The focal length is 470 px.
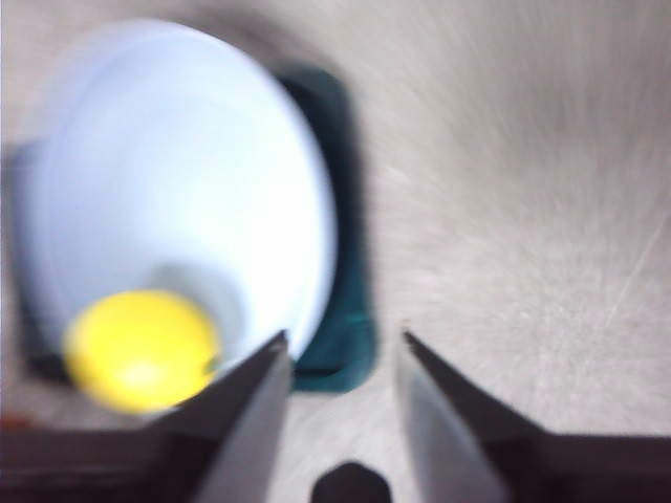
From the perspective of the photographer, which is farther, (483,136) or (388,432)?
(388,432)

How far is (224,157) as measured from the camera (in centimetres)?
24.8

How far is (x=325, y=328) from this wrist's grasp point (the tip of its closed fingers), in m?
0.116

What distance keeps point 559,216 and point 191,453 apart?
6.99 inches

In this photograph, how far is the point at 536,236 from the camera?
0.201 m

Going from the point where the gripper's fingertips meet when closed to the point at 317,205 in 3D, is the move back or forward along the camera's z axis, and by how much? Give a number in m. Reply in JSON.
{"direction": "forward", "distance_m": 0.096}

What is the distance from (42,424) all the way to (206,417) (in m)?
0.331

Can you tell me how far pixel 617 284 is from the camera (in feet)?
0.626

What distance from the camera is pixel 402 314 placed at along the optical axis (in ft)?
0.745

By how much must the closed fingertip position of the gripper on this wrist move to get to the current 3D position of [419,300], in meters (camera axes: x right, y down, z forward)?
(0.035, -0.006, 0.100)

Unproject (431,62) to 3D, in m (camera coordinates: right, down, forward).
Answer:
(0.039, -0.084, 0.213)

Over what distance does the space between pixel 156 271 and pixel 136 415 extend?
98 millimetres

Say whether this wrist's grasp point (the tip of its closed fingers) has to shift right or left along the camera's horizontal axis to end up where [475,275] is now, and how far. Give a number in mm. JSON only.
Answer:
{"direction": "right", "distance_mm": 58}

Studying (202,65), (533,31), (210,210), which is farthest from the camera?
(210,210)

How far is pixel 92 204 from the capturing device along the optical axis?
29.2cm

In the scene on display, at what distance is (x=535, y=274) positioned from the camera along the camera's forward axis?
20.2 cm

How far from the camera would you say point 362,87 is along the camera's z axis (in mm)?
226

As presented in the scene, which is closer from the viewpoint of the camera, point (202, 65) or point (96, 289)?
point (202, 65)

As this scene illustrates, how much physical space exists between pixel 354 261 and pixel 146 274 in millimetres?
134

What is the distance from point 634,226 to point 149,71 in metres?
0.237

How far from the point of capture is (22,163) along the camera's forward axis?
324 mm

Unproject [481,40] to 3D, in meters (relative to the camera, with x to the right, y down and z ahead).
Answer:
(0.059, -0.090, 0.204)

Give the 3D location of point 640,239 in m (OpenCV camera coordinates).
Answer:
(0.116, -0.004, 0.186)

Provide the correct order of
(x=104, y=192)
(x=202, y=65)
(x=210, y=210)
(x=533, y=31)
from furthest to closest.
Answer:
(x=104, y=192) > (x=210, y=210) > (x=202, y=65) > (x=533, y=31)

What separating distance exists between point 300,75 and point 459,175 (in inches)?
3.69

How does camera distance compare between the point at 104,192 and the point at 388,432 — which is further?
the point at 104,192

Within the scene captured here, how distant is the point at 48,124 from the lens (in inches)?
10.37
